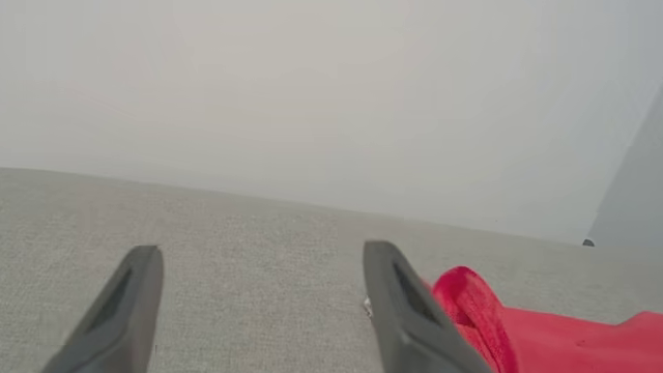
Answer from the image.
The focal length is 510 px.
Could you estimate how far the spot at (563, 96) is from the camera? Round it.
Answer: around 68 cm
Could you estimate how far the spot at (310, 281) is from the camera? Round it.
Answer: around 35 cm
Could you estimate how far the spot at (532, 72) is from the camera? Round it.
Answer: around 66 cm
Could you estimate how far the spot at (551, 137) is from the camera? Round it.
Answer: around 71 cm
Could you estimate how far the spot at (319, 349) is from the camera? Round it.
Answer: around 30 cm
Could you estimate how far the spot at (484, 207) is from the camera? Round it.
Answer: around 75 cm
